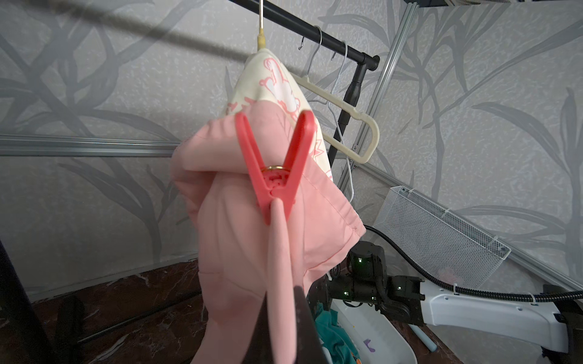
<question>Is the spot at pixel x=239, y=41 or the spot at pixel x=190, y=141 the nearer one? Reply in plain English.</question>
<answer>Should be the spot at pixel x=190, y=141.</answer>
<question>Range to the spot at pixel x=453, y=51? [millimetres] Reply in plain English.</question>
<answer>Its depth is about 684 millimetres.</answer>
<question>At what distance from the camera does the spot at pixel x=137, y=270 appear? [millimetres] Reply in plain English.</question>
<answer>633 millimetres from the camera.</answer>
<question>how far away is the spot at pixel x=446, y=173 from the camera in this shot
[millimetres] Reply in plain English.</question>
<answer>Somewhere near 722 millimetres.</answer>
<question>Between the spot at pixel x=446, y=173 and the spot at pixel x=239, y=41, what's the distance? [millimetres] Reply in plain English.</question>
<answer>That's roughly 777 millimetres.</answer>
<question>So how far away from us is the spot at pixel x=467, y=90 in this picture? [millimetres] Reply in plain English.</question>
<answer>The depth is 664 millimetres.</answer>
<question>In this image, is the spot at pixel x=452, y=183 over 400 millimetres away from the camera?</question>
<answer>Yep.</answer>
